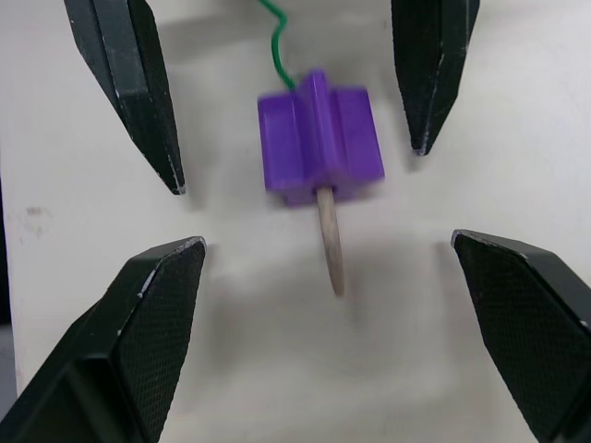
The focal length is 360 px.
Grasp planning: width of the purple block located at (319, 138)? 3.3 cm
